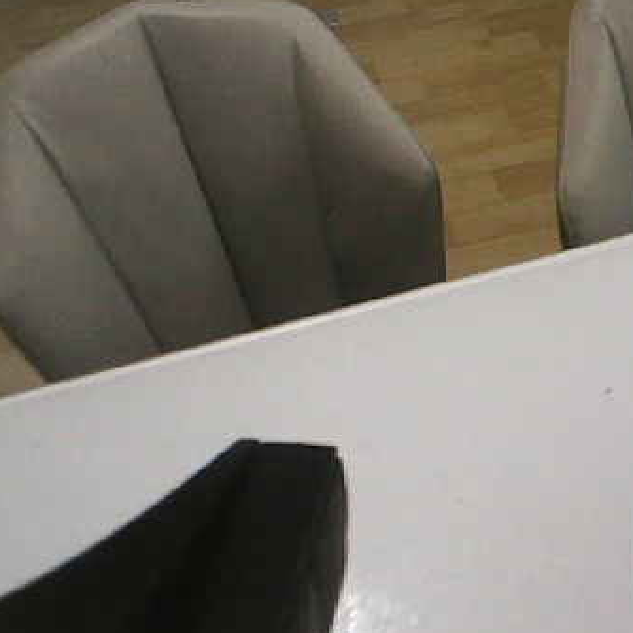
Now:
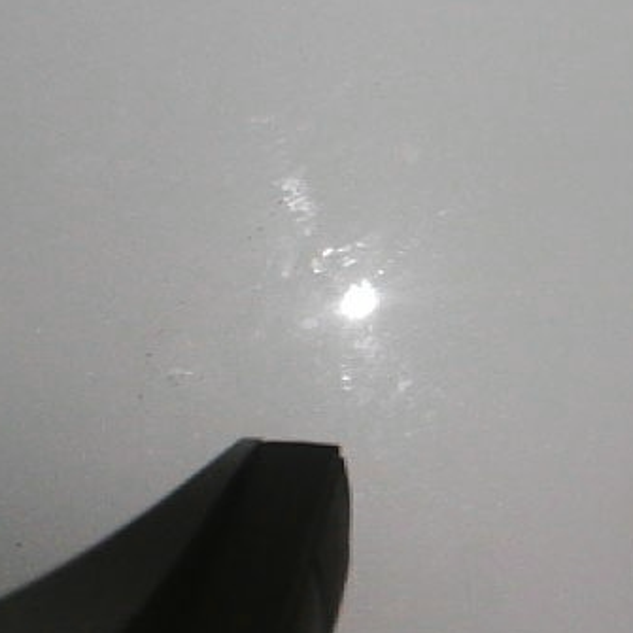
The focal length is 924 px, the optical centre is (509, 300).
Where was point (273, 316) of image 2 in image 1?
out of view
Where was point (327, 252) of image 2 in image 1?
out of view
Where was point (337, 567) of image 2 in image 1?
on the gripper
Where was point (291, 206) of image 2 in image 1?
out of view
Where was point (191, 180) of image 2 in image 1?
out of view
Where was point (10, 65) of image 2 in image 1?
out of view
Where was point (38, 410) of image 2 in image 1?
out of view
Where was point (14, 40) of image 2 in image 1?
out of view
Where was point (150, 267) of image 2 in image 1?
out of view
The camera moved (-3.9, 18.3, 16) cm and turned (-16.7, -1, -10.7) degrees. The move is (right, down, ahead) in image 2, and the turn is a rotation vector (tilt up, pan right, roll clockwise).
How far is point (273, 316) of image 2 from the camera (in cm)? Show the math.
Match in image 1: out of view, so can't triangulate
Depth ≈ 43.8 cm
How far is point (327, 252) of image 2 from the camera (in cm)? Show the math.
Match in image 1: out of view, so can't triangulate
Depth ≈ 45.6 cm
